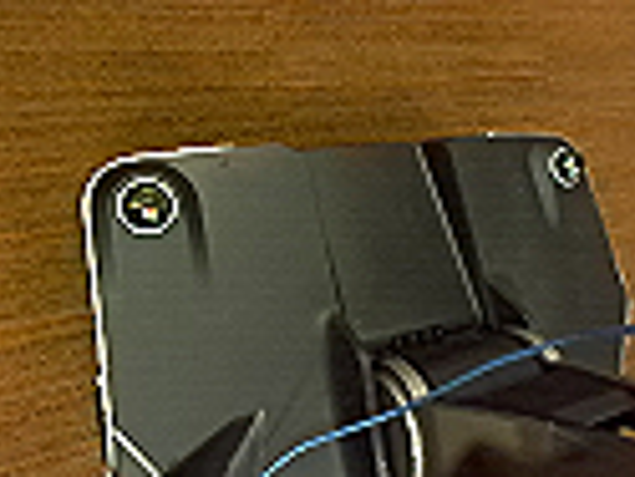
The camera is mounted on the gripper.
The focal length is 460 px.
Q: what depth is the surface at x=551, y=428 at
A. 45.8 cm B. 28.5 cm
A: B.
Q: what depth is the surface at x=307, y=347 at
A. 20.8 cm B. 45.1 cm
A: B.
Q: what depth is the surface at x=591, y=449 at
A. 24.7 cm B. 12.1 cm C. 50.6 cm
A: A.
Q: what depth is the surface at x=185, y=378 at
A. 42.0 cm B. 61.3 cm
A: A.
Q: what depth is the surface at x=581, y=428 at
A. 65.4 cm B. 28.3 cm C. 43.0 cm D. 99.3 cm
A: B.
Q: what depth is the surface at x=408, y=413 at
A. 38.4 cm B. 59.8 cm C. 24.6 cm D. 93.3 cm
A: A.
